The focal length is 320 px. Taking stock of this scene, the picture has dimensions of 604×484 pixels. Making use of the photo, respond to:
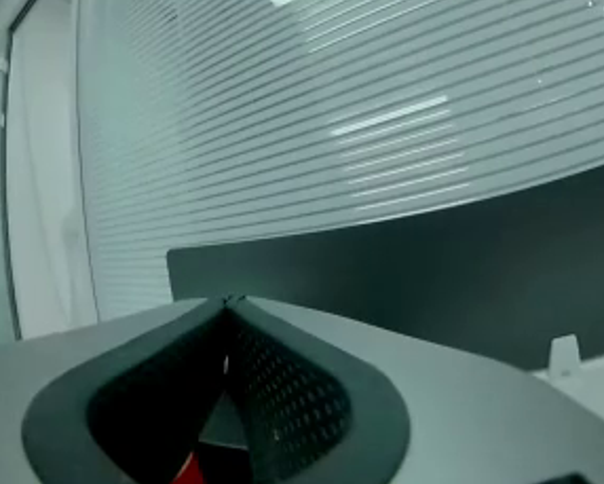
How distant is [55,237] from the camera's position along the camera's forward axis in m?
0.99

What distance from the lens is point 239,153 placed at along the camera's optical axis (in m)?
0.53

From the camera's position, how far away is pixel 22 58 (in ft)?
3.11

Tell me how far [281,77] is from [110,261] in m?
0.61

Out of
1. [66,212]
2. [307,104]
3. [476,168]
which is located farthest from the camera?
[66,212]

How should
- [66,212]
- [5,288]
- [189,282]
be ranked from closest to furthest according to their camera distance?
[189,282] < [66,212] < [5,288]

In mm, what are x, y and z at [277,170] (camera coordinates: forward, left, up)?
(507, 38, 114)

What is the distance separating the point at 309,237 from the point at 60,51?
3.932 ft

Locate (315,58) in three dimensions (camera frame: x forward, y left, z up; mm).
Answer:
(445, -31, 281)

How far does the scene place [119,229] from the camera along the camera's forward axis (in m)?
0.70

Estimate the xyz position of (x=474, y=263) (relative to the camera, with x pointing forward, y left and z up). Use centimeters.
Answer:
(38.8, -20.6, -3.3)

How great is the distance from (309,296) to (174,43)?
0.57 m

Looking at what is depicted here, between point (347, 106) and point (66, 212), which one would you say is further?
point (66, 212)

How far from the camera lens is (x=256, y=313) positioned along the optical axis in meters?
0.11

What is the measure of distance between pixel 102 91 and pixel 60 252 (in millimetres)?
666

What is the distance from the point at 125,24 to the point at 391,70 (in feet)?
2.24

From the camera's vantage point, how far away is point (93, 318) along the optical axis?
0.79 meters

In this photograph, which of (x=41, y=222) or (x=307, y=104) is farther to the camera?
(x=41, y=222)

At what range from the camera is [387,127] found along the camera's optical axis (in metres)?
0.43

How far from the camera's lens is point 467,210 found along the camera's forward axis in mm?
378

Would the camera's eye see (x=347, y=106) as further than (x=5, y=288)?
No

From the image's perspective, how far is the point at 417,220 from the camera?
0.40 meters

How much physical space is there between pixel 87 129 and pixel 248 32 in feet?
1.84
